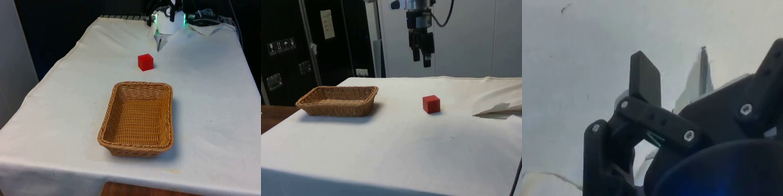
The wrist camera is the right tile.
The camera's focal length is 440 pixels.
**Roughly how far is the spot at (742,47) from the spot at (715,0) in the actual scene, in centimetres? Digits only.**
7.1

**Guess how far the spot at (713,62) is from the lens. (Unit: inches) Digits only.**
20.2

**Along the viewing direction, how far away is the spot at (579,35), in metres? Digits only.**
0.487

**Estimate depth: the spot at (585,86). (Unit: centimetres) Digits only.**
54.0

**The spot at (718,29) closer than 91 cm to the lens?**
yes

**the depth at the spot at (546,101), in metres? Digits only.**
0.557

